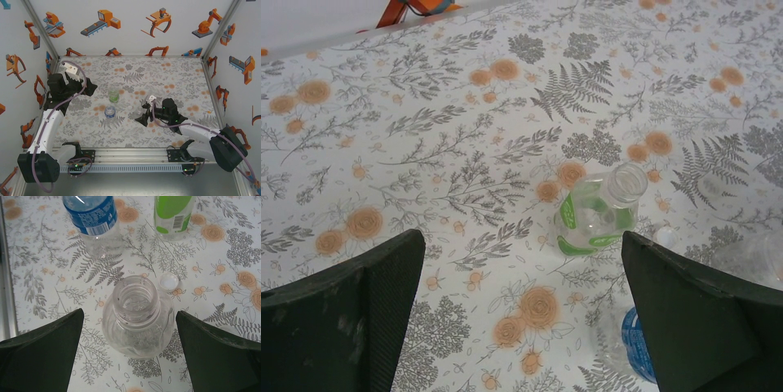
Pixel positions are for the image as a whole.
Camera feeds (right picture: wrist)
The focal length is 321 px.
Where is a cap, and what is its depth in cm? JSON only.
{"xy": [665, 237], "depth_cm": 40.2}
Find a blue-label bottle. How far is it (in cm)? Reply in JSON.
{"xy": [635, 347], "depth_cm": 26.6}
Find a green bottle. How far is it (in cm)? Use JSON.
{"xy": [600, 216], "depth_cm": 27.7}
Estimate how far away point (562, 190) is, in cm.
41.6
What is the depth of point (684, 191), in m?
0.438
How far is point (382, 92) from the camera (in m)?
0.438
